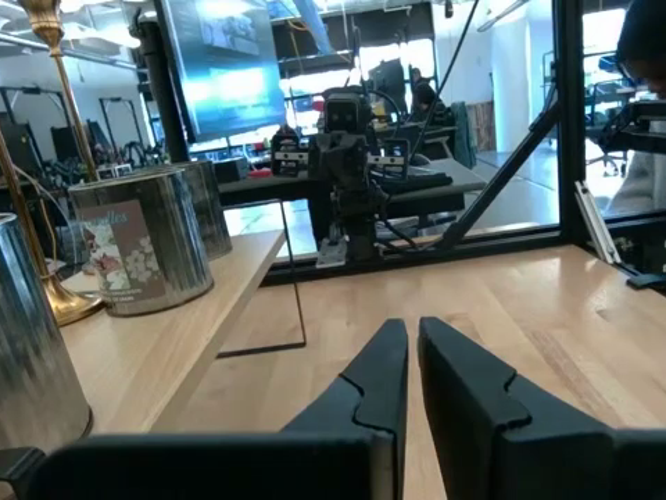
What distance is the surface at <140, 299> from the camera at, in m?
0.310
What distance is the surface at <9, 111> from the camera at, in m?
4.578
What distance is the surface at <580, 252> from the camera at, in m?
0.703
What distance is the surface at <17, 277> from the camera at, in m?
0.164
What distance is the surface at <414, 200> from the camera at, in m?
1.087
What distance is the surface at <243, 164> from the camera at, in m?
1.165
